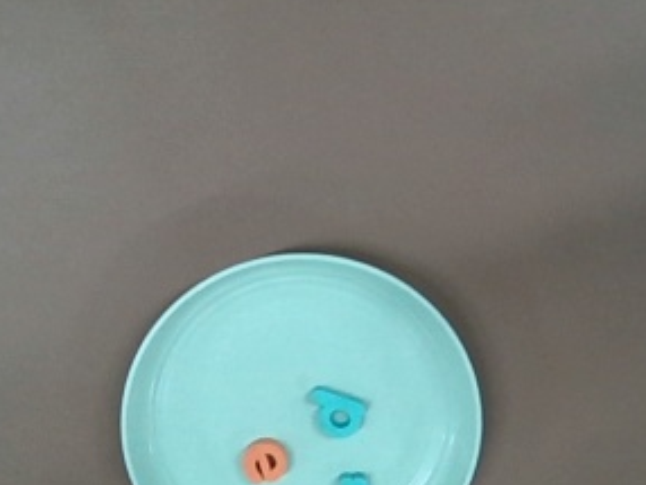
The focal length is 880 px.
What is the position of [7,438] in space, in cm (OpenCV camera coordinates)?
(-18.4, 11.5, 50.5)

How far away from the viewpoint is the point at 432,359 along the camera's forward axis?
491mm

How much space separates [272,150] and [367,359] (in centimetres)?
12.9

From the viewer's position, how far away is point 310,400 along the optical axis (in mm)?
498

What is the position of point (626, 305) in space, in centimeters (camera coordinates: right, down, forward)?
(17.1, 3.6, 49.5)

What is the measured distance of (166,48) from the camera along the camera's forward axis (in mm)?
467

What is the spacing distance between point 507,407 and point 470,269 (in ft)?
0.278

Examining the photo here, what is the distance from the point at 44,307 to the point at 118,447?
93 mm

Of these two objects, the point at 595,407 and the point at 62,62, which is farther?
the point at 595,407

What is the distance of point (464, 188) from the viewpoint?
482mm

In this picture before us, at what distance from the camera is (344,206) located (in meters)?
0.483

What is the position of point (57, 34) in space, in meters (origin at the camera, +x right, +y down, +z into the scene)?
(-0.142, -0.111, 0.465)

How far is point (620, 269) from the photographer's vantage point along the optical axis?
19.34 inches

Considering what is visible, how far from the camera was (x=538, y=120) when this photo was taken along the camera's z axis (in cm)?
47.6

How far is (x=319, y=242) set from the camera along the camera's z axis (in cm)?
48.7

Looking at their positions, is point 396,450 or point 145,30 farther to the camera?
point 396,450

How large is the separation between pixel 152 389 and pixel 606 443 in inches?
10.39

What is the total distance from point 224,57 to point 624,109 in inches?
8.57

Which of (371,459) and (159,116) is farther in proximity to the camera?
(371,459)

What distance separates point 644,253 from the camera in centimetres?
49.0

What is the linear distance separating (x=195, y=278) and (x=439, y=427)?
0.162 meters
